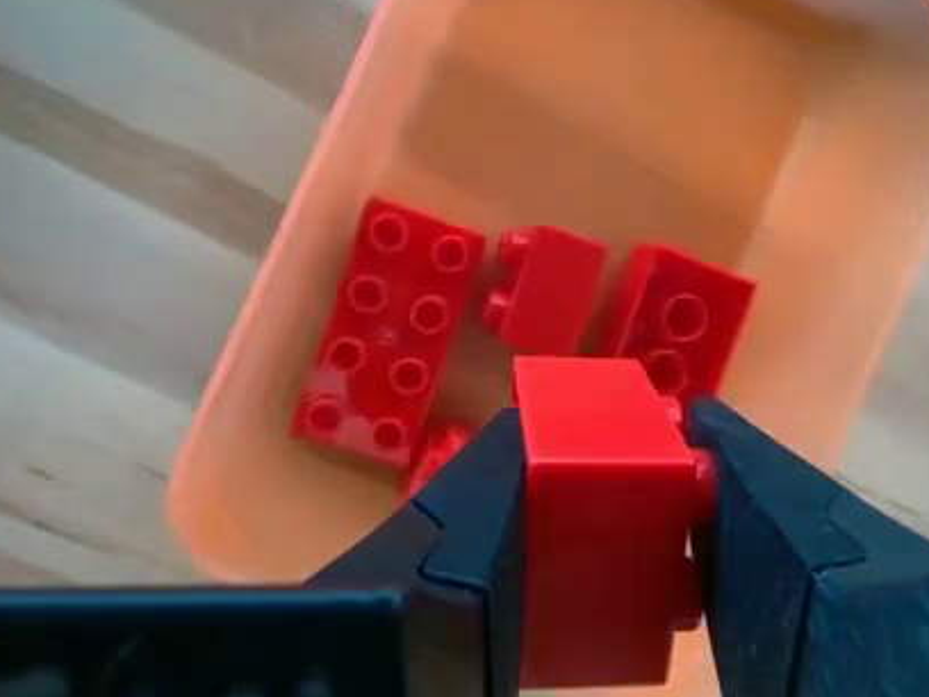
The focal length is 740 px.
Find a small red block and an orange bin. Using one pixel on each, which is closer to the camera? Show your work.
Small red block: pixel (679, 304), depth ≈ 19.8 cm
Orange bin: pixel (693, 76), depth ≈ 21.8 cm
Depths: 19.8 < 21.8
Answer: small red block
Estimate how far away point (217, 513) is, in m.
0.152
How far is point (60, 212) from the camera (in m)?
0.192
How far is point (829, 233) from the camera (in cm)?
20.4
